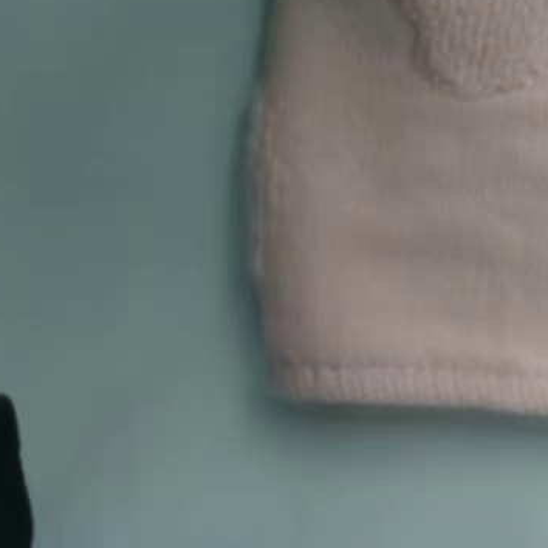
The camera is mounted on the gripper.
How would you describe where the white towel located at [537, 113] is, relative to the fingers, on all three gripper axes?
right 2.9 cm, up 2.8 cm and forward 4.2 cm
